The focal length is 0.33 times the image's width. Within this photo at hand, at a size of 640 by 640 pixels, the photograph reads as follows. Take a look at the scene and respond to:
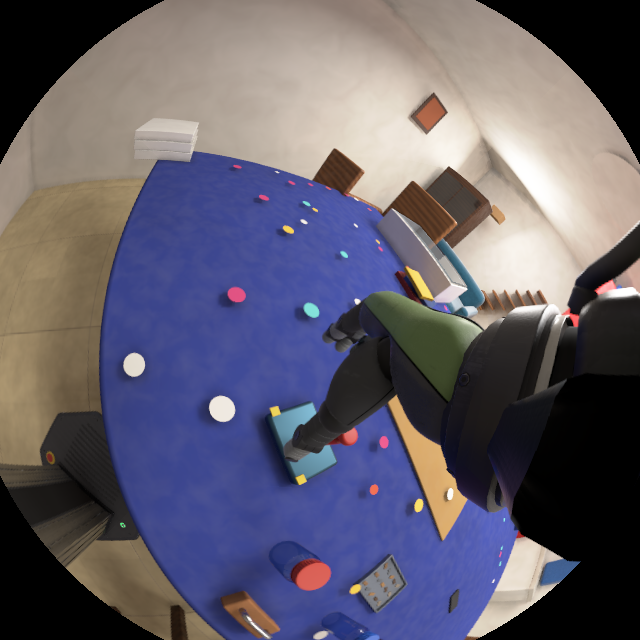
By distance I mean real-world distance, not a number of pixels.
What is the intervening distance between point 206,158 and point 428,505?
161.2cm

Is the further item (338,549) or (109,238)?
(109,238)

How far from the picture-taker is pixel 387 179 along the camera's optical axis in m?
2.706

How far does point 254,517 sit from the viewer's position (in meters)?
0.235

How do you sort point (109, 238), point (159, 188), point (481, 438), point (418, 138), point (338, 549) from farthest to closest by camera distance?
point (418, 138) > point (109, 238) > point (159, 188) > point (338, 549) > point (481, 438)

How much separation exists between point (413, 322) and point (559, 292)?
487.7 centimetres

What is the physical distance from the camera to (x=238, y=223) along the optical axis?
595 mm

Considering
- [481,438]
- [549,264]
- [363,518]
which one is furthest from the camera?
[549,264]

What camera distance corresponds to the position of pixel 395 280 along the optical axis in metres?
0.969

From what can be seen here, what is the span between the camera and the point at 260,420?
0.345 metres

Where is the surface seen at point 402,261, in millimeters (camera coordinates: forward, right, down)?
(1180, 491, -348)

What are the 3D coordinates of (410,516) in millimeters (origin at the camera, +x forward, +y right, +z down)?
(353, 235, 509)

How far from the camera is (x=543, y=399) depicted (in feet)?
0.034

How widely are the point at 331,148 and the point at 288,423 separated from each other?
2.820 m

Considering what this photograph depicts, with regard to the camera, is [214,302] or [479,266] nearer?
[214,302]

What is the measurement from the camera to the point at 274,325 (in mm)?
473

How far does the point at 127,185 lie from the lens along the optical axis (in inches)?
47.47

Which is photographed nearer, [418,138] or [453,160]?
[418,138]

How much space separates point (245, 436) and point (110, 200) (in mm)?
2282

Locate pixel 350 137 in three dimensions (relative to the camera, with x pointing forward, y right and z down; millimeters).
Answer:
(1924, 371, -2219)

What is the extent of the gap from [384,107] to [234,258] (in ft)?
9.150

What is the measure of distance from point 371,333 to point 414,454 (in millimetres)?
548

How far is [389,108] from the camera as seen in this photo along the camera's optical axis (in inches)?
62.57
